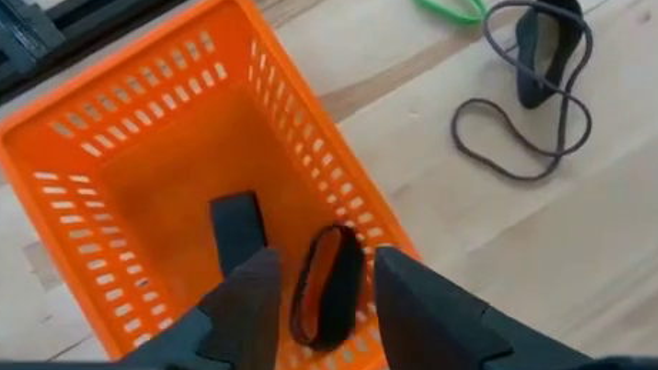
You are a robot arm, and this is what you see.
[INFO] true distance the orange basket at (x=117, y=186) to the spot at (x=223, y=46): 8.5 centimeters
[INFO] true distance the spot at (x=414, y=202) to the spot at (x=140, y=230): 13.3 centimeters
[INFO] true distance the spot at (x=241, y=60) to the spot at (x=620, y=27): 19.6 centimeters
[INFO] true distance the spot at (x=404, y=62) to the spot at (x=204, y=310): 19.5 centimeters
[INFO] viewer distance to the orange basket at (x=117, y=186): 21.5 centimeters
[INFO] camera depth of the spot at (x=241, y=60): 20.8 centimeters
